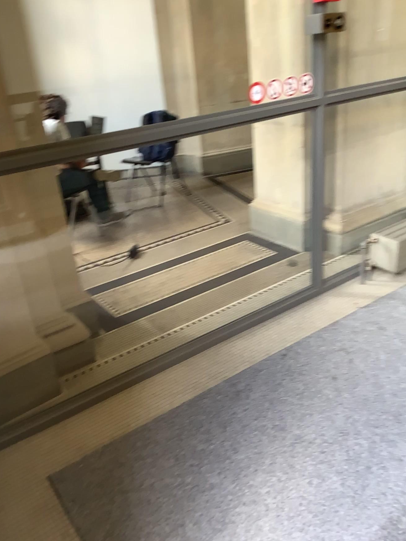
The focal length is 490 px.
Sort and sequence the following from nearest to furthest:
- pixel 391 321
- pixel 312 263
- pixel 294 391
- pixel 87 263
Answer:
pixel 294 391 < pixel 391 321 < pixel 312 263 < pixel 87 263

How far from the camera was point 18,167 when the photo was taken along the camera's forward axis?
1765 millimetres

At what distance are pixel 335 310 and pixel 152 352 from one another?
3.54 feet

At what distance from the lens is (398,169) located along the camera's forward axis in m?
3.79

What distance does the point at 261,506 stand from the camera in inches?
66.9

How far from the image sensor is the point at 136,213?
490 centimetres

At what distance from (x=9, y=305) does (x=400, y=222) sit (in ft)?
8.05

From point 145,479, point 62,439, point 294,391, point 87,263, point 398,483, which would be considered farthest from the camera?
point 87,263

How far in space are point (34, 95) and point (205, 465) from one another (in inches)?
71.7

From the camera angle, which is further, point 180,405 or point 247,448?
point 180,405

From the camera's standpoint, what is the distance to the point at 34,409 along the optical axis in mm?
2245

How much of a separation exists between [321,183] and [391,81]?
1.05 meters

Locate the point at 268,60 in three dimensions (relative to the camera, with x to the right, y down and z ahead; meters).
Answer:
(0.45, -1.45, 3.36)

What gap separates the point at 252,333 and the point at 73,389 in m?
0.97

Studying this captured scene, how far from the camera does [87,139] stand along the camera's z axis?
1.92m

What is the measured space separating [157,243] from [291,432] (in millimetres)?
2385

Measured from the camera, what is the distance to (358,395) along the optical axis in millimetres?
2158

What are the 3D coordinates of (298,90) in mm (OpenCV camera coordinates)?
(484, -912, 2469)

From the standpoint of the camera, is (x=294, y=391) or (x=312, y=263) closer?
(x=294, y=391)

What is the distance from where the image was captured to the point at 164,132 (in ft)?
6.83

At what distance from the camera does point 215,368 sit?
2.46 metres

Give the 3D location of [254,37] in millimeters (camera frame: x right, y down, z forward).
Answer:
(361, -1635, 3415)

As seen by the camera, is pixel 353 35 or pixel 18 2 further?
pixel 353 35
